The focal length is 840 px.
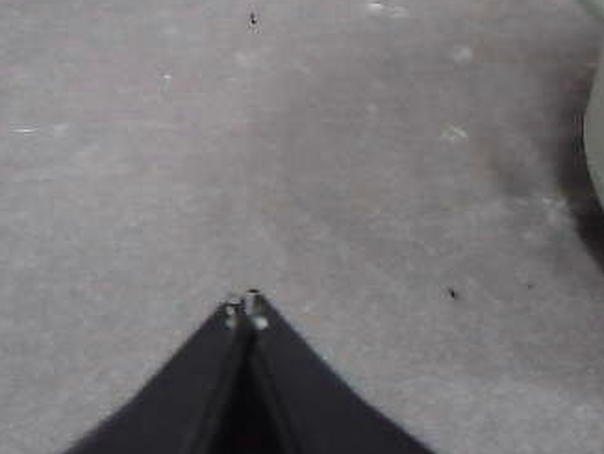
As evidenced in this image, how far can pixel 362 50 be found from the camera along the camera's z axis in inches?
18.66

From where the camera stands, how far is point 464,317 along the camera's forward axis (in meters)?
0.304

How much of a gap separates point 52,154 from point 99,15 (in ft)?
0.532

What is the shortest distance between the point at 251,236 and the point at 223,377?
239 millimetres

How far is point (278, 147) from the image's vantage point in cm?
39.5

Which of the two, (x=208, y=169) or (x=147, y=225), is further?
(x=208, y=169)

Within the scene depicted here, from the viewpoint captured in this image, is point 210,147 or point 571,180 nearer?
point 571,180

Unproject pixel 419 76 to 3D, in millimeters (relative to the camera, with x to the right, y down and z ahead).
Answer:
(63, -80, 448)

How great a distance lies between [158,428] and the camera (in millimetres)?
91

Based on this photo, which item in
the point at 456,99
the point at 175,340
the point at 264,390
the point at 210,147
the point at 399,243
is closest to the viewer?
the point at 264,390

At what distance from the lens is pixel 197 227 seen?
0.347 metres

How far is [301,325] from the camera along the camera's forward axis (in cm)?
30.1

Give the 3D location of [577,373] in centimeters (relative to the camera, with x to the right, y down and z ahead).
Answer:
(8.8, 4.7, 28.5)

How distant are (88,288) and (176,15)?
253 mm

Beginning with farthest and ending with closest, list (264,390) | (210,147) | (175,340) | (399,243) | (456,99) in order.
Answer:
(456,99), (210,147), (399,243), (175,340), (264,390)

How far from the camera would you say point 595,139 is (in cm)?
31.6

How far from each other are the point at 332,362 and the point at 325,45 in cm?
24.5

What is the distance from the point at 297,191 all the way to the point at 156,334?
3.90 inches

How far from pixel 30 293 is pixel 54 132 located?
0.392ft

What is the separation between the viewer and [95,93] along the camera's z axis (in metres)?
0.440

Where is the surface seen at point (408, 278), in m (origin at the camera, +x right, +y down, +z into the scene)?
(0.040, 0.019, 0.321)

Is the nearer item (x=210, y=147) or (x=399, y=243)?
(x=399, y=243)

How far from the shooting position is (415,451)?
0.289ft
